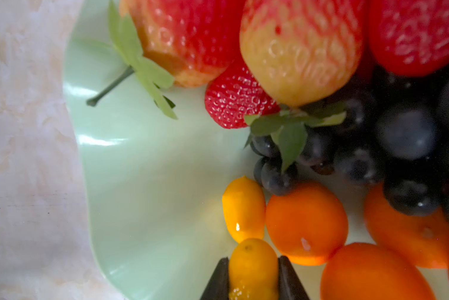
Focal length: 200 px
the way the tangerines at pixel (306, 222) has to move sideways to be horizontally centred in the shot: left.
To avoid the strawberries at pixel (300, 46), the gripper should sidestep left.
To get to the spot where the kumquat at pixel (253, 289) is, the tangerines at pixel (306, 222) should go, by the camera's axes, 2.5 cm to the left, 2.0 cm down and 1.6 cm back.
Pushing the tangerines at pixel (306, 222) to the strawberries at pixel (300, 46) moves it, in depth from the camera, closer
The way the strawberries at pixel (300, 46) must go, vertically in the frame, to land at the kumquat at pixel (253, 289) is down.
